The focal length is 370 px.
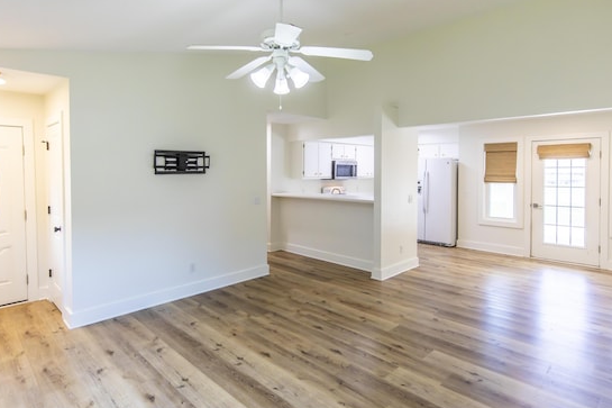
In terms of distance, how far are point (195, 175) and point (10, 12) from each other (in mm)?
2336

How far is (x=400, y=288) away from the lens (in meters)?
4.84

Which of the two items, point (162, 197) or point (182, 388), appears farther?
point (162, 197)

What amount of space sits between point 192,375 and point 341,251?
3.68 m

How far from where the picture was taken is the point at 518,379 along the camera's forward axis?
106 inches

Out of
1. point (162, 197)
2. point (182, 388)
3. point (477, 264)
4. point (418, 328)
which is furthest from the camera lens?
point (477, 264)

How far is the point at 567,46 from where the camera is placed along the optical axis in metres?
3.81

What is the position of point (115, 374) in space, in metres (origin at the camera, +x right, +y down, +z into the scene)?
(-1.46, 1.30, 2.82)

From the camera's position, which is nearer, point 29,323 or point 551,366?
point 551,366

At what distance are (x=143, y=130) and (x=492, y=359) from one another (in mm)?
4029

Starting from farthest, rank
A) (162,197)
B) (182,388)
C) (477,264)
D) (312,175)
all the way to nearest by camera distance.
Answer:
1. (312,175)
2. (477,264)
3. (162,197)
4. (182,388)

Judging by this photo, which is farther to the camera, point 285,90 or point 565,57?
point 565,57

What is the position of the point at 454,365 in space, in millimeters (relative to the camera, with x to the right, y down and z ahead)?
(1173, 1279, 2897)

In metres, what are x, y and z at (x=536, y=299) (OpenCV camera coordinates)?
(2.74, 1.14, 4.37)

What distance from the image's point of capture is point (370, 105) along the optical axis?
5.73m

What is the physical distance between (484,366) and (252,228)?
3280 millimetres

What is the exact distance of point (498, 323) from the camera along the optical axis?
146 inches

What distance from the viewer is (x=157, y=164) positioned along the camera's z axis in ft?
13.6

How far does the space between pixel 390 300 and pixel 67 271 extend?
138 inches

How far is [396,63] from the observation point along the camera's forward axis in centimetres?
529

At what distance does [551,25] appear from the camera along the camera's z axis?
3907mm

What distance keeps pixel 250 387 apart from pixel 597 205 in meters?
5.94

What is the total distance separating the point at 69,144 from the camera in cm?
363
